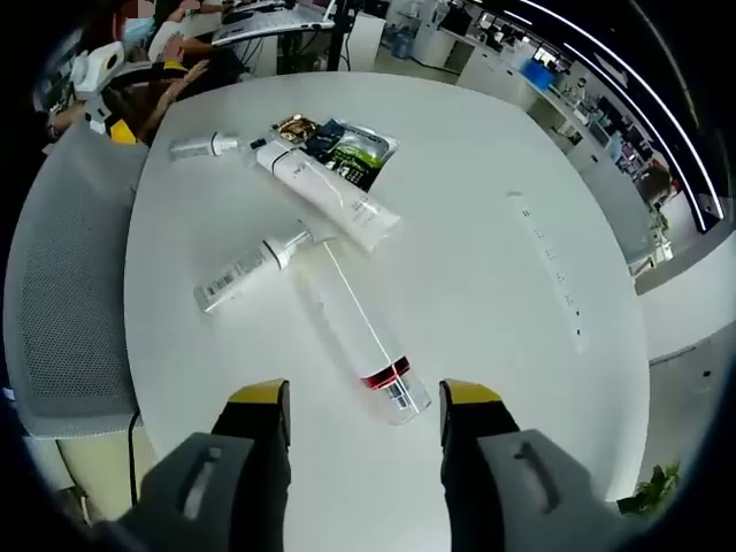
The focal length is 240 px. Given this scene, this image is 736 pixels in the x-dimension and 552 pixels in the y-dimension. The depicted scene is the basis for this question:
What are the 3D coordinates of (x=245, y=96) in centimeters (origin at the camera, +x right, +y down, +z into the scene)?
(-23.3, -34.7, 32.9)

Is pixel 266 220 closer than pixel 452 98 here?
Yes

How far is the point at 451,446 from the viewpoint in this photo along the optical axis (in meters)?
0.065

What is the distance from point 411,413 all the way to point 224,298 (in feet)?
0.588

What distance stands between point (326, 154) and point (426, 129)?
0.683 ft

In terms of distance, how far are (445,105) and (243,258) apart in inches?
21.39

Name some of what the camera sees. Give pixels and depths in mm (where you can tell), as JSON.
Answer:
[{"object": "round white table", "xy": [483, 288], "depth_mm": 264}, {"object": "grey mesh chair", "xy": [63, 288]}, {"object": "small grey tube", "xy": [205, 146], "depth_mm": 239}, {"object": "dark green sachet", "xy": [354, 147], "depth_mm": 304}, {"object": "gold foil packet", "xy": [296, 125], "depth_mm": 307}, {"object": "red band", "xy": [386, 374]}]

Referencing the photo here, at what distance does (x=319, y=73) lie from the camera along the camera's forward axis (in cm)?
40.4

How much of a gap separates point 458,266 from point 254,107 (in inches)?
16.41

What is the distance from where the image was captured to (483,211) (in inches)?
12.43

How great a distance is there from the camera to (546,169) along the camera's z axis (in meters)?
0.455

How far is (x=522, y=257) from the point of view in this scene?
30.1 cm

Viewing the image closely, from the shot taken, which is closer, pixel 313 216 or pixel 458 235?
pixel 313 216

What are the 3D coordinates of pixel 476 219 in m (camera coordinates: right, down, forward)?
(0.153, -0.078, 0.305)

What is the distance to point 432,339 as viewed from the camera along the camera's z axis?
228 mm

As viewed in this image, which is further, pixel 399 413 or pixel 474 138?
pixel 474 138

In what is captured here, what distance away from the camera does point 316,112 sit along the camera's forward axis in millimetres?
332

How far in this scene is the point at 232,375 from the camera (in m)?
0.177
